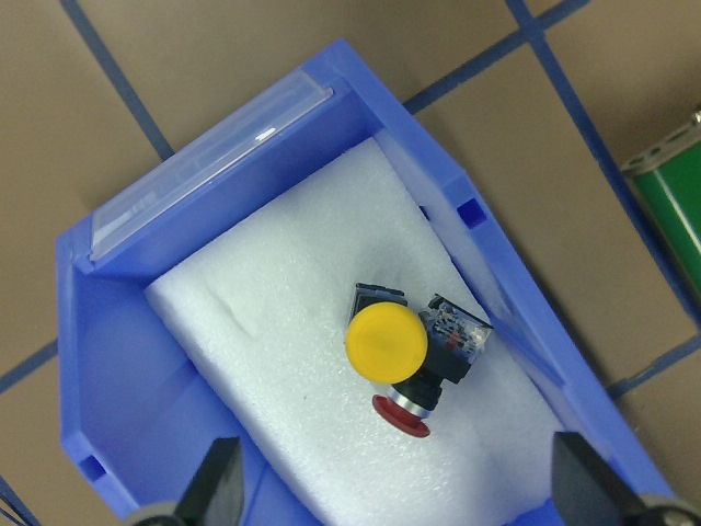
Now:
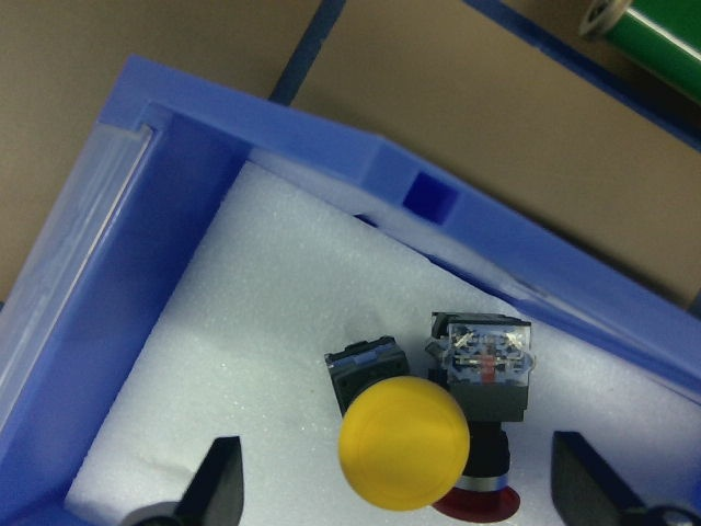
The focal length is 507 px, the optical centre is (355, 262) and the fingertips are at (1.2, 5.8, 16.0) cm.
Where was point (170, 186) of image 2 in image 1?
[324, 132]
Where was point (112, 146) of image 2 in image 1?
[303, 88]
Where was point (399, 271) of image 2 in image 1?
[428, 256]
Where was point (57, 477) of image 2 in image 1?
[152, 268]
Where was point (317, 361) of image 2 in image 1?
[347, 284]
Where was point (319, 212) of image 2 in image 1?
[398, 192]
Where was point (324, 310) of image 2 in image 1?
[368, 255]
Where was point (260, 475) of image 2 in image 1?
[274, 336]
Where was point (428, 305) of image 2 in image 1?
[435, 287]
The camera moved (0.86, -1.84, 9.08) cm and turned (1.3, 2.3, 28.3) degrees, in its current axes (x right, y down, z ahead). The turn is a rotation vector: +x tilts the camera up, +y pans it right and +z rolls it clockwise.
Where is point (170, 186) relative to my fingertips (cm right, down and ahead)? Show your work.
In image 1: (324, 132)
Lens distortion: small
Without the rotation = (324, 132) rotated by (-1.3, -2.3, -28.3) degrees = (249, 178)
Shift in x = 249 - 170 = 79 px
Pixels from centre = 249 - 355 = -106 px
Depth = (focal length * move right - pixels from centre * move ahead) / shift = (507 * 0.86 - (-106) * 9.08) / 79 = (436.02 - (-962.48)) / 79 = 1398.5 / 79 = 17.7 cm
Right of the camera = (x - centre x) * depth / focal length = (170 - 355) * 17.7 / 507 = -6.5 cm
Down from the camera = (y - centre y) * depth / focal length = (186 - 262) * 17.7 / 507 = -2.7 cm
From the fingertips = (right, down, depth) - fingertips = (-6.5, -2.7, 17.7) - (1.2, 5.8, 16.0) = (-7.7, -8.5, 1.7) cm
Between the fingers? no
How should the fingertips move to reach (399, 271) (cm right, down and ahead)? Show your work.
In image 1: (428, 256)
Lens distortion: small
Without the rotation = (428, 256) rotated by (-1.3, -2.3, -28.3) degrees = (399, 238)
Shift in y = 238 - 271 = -33 px
Pixels from centre = 238 - 262 = -24 px
Depth = (focal length * move down - pixels from centre * move ahead) / shift = (507 * (-1.84) - (-24) * 9.08) / (-33) = (-932.88 - (-217.92)) / (-33) = -714.96 / (-33) = 21.7 cm
Right of the camera = (x - centre x) * depth / focal length = (399 - 355) * 21.7 / 507 = 1.9 cm
Down from the camera = (y - centre y) * depth / focal length = (271 - 262) * 21.7 / 507 = 0.4 cm
From the fingertips = (right, down, depth) - fingertips = (1.9, 0.4, 21.7) - (1.2, 5.8, 16.0) = (0.7, -5.4, 5.7) cm
Between the fingers? no
